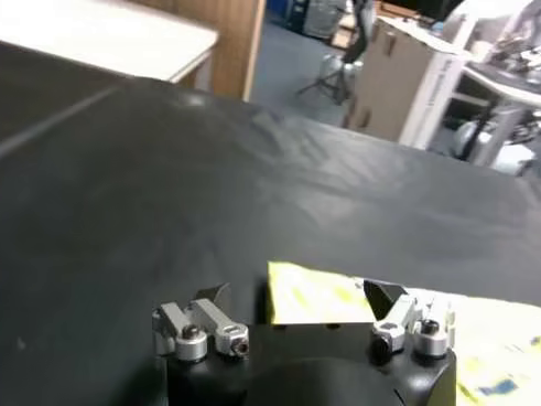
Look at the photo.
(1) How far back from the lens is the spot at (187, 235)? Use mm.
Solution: 313 millimetres.
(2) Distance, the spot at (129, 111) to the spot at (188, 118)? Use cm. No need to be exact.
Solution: 8 centimetres.
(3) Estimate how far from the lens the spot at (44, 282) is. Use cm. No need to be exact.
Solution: 25 centimetres.
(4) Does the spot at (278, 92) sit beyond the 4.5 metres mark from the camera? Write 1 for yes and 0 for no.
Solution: 0
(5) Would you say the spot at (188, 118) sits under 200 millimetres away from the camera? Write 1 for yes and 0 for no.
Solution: 0
